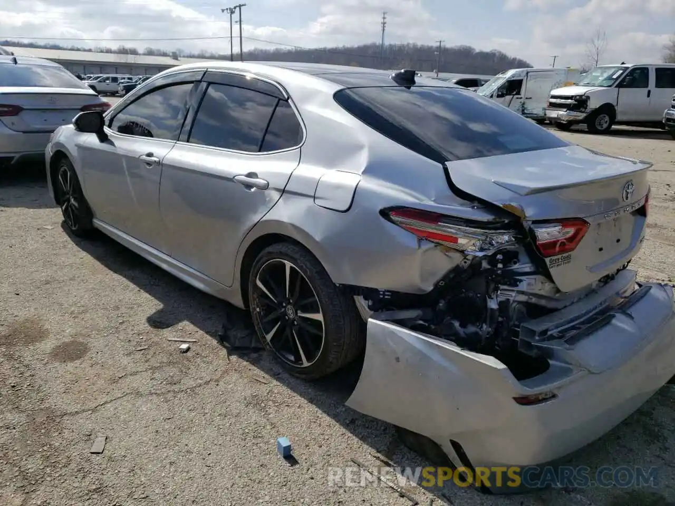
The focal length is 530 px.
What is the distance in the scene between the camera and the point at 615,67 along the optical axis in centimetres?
1722

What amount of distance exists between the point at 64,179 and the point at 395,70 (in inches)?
129

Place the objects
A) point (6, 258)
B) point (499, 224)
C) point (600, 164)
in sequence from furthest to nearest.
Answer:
point (6, 258), point (600, 164), point (499, 224)

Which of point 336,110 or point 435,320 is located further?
point 336,110

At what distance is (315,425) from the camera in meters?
2.58

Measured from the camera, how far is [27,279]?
4.17m

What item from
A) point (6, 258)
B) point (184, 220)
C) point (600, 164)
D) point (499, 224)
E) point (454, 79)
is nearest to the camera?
point (499, 224)

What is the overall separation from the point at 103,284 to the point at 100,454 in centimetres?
201

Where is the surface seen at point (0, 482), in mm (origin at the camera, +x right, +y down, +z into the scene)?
(-1391, 947, 2184)

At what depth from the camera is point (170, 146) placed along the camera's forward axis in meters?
3.49

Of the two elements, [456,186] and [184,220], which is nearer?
[456,186]

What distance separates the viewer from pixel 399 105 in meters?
2.78

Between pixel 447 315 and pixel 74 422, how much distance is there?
1.84 metres

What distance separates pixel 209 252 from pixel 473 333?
1.72 metres

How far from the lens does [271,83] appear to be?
119 inches

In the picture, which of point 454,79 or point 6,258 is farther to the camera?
point 454,79

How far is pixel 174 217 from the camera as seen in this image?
340 cm

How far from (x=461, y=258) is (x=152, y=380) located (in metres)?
1.83

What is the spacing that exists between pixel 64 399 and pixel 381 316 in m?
1.72

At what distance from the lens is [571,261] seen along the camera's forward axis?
2197 mm

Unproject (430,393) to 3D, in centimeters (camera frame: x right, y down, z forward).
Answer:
(36, 55, 209)

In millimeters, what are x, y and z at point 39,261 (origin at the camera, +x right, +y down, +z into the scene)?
(-2554, 70, 4543)

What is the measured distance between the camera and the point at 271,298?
289 centimetres
